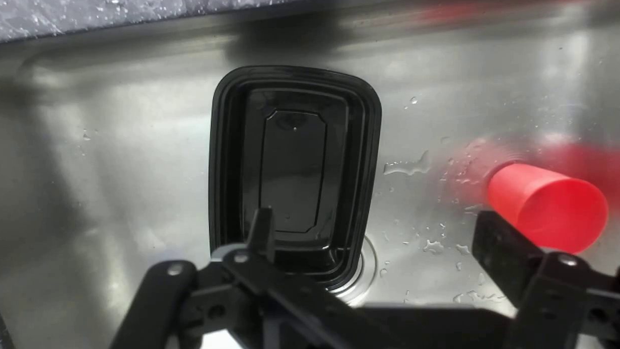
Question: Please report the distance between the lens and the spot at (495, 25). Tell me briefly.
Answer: In this image, the depth of the spot at (495, 25) is roughly 339 mm.

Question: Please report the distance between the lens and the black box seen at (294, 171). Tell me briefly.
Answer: In this image, the depth of the black box seen at (294, 171) is roughly 389 mm.

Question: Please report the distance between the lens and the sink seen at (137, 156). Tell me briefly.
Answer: In this image, the depth of the sink seen at (137, 156) is roughly 382 mm.

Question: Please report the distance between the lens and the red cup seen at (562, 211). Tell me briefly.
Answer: In this image, the depth of the red cup seen at (562, 211) is roughly 309 mm.

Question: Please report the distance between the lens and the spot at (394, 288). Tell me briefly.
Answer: In this image, the depth of the spot at (394, 288) is roughly 433 mm.

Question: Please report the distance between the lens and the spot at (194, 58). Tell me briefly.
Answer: In this image, the depth of the spot at (194, 58) is roughly 349 mm.

